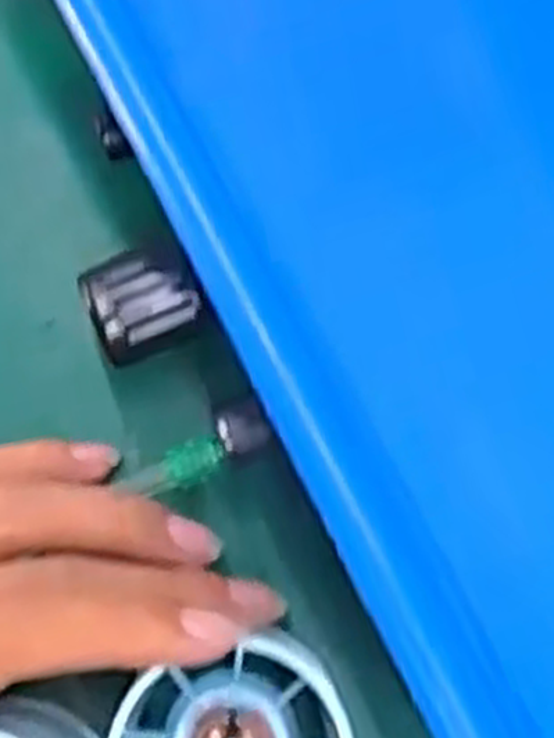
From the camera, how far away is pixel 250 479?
29.4 centimetres

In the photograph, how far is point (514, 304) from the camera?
0.841ft

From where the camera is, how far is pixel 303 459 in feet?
0.691

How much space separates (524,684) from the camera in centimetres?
21.9

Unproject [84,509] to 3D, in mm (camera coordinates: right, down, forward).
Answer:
(-45, 32, 264)

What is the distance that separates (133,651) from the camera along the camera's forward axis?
0.753 feet

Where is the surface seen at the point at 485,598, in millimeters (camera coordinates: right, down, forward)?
(41, 45, 228)

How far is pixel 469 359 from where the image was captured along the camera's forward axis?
0.251 m

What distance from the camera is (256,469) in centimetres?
29.2

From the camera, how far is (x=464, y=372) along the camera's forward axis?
24.9 cm

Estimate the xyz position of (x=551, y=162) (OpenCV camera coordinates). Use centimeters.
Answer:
(6.7, -5.0, 26.3)

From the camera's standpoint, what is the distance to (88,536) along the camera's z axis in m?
0.262
